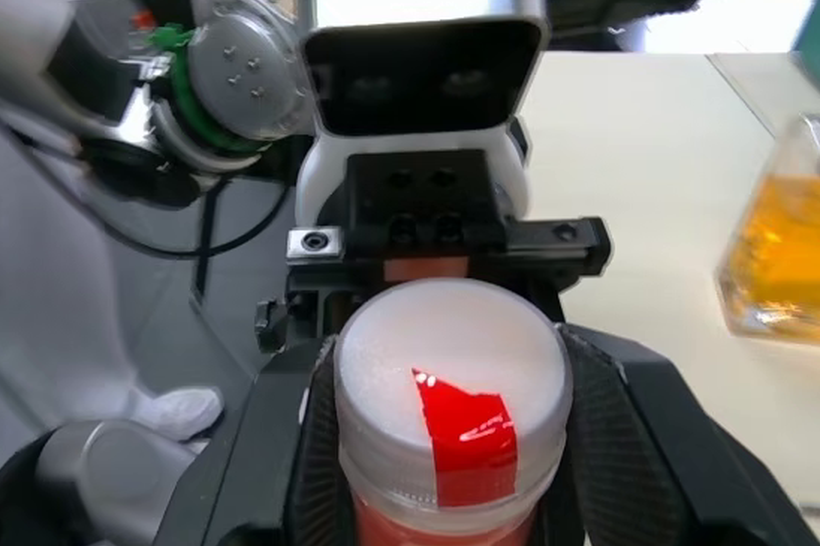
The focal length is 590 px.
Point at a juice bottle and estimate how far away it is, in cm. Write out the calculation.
Position in the image: (454, 382)
Opposite edges: (347, 474), (550, 481)
Size in the image = sqrt((550 - 347)^2 + (481 - 474)^2) = 203 px
Actual size: about 3.1 cm
Depth = focal length * actual size / size in the image = 590 * 3.1 / 203 = 9.0 cm
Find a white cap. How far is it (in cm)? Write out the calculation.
Position in the image: (467, 335)
Opposite edges: (453, 280), (453, 531)
Size in the image = 531 - 280 = 251 px
Actual size: about 4.3 cm
Depth = focal length * actual size / size in the image = 590 * 4.3 / 251 = 10.1 cm
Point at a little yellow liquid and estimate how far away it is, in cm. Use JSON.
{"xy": [796, 270], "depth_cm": 30.3}
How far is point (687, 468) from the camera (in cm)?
6.0
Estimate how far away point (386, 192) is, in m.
0.130
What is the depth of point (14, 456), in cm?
42.6
